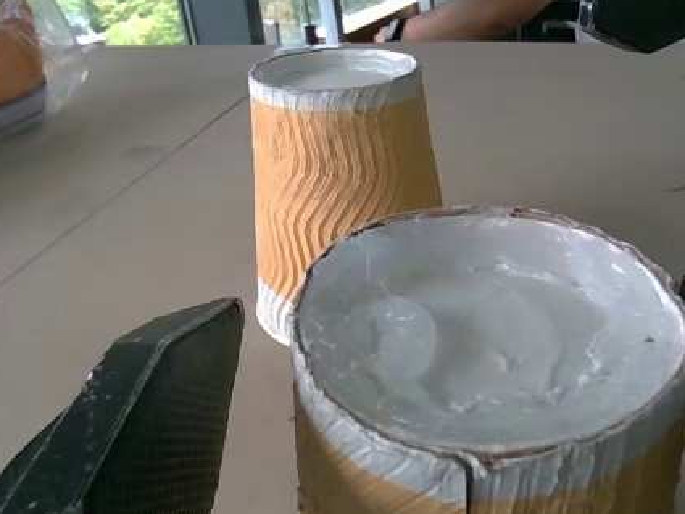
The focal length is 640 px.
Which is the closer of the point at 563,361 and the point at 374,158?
the point at 563,361

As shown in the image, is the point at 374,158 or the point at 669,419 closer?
the point at 669,419

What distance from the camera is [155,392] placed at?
0.237 feet

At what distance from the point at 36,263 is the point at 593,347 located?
0.259 metres

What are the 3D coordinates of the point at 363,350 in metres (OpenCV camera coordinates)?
(0.003, 0.011, 0.074)

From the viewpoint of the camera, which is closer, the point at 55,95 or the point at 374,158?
the point at 374,158

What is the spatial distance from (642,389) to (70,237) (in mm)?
279

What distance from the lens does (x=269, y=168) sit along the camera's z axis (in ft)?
0.580

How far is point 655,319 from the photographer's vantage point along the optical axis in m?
0.071

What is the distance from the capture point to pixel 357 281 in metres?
0.086

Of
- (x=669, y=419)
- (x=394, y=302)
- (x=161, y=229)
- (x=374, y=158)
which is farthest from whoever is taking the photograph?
(x=161, y=229)

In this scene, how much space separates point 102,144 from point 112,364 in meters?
0.355

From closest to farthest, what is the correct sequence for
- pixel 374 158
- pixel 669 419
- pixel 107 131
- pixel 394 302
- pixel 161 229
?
pixel 669 419 → pixel 394 302 → pixel 374 158 → pixel 161 229 → pixel 107 131

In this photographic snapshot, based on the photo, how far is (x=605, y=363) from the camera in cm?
7.0

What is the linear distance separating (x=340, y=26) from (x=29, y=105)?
1031mm

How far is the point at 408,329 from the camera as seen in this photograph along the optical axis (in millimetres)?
78

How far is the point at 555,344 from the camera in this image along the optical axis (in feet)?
0.245

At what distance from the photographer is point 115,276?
0.858ft

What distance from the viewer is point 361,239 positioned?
0.094m

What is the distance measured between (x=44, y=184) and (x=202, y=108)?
129 mm

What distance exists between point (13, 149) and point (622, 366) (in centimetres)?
41.4

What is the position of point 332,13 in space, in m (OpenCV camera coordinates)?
(-0.017, -0.499, 1.320)

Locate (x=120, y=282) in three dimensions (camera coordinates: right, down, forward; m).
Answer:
(-0.086, 0.010, 0.256)
